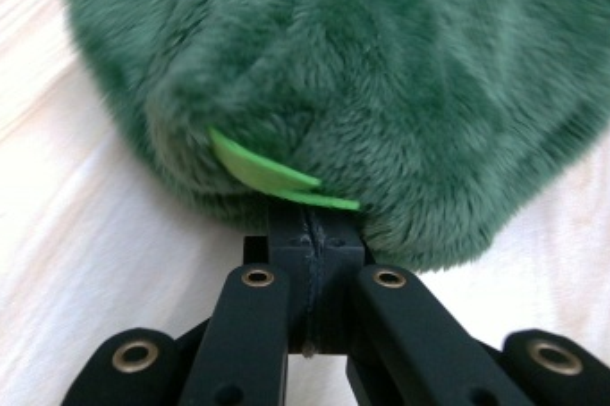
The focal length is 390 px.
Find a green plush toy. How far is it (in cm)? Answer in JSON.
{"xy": [394, 97], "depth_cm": 9.3}
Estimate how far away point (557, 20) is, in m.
0.095
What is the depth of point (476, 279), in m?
0.121
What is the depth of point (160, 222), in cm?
12.2
